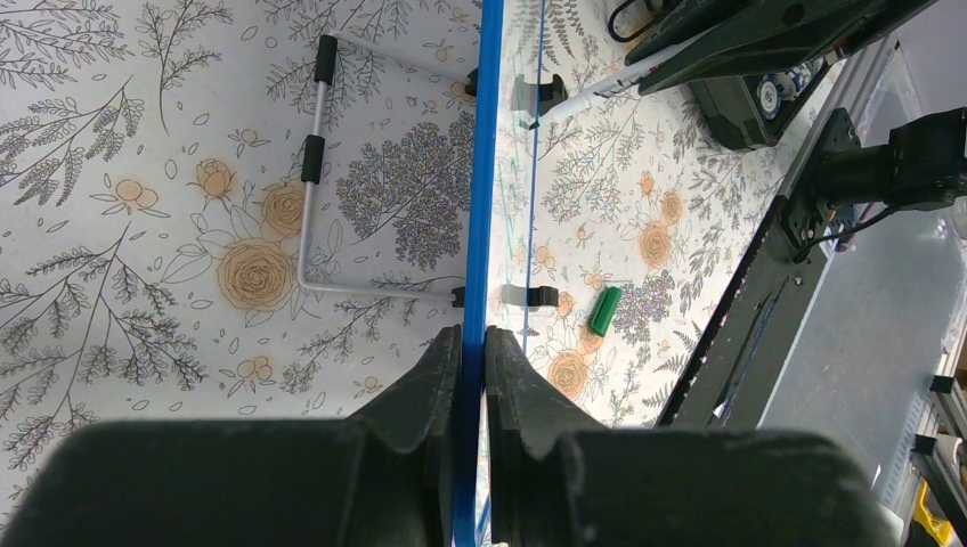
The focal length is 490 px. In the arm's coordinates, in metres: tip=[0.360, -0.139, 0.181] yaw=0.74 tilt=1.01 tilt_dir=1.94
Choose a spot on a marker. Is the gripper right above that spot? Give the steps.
Marker: pixel (588, 99)
Going straight down, the gripper lands at: (341, 318)
Gap right in the picture ~ 0.102 m
Gap up in the picture ~ 0.117 m
Picture right, in the arm's axes = (cos(yaw), sin(yaw)) = (cos(0.74), sin(0.74)) = (0.738, 0.674)
Picture up, in the arm's axes = (-sin(yaw), cos(yaw)) = (-0.674, 0.738)
Move = gap right * picture right + gap up * picture up = 0.102 * (0.738, 0.674) + 0.117 * (-0.674, 0.738) = (-0.004, 0.155) m
Target = tip + move = (0.360, -0.139) + (-0.004, 0.155) = (0.356, 0.016) m
Distance to move = sqrt((-0.004)**2 + 0.155**2) = 0.155 m
Lined up (within 0.02 m)? 0.155 >= 0.02, so no
